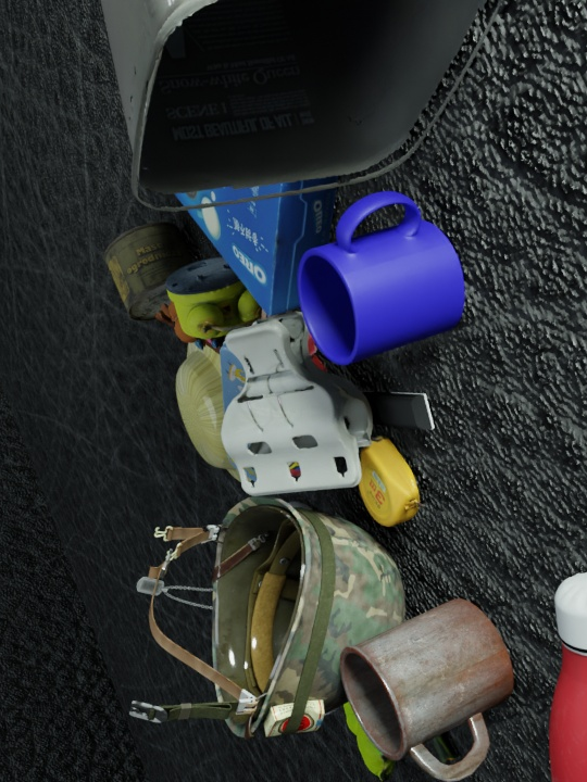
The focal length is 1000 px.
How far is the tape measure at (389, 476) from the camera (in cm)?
81.0
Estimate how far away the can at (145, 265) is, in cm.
109.2
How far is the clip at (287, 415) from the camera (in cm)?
81.8
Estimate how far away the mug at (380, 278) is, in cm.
66.2
